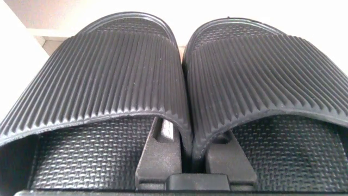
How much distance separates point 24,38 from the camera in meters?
0.157

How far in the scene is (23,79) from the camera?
209 millimetres

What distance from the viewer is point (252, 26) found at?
0.155 m

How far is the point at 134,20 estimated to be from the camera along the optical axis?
15.8 cm

